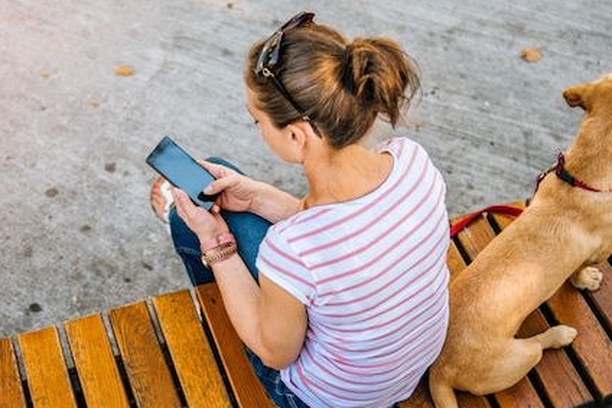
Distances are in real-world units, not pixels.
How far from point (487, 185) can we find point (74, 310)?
1.98 meters

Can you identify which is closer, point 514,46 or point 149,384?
point 149,384

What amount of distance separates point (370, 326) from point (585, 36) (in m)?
2.94

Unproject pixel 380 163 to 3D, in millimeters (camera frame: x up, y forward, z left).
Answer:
(97, 1729, -179)

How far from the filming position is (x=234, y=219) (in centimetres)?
223

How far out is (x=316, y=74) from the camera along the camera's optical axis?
1612 millimetres

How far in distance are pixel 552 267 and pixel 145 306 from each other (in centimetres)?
134

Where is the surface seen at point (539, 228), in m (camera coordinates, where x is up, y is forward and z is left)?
(-0.08, 2.35, -0.76)

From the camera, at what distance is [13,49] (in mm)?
3690

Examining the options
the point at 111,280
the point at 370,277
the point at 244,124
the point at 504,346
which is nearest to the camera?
the point at 370,277

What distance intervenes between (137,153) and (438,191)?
200 centimetres

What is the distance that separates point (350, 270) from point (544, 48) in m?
2.81

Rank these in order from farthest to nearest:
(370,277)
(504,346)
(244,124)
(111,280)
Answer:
(244,124) → (111,280) → (504,346) → (370,277)

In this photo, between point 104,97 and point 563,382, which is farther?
point 104,97

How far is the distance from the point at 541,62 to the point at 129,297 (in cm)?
249

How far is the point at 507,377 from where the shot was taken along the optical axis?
2.20m

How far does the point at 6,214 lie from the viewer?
10.4ft

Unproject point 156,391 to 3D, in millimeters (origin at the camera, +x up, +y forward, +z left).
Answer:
(-589, 2193, 469)

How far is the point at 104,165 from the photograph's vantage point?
336 cm

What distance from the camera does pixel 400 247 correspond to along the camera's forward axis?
166cm

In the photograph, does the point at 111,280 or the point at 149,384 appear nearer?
the point at 149,384

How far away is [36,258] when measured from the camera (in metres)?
3.06

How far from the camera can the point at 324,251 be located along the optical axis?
1.59 metres
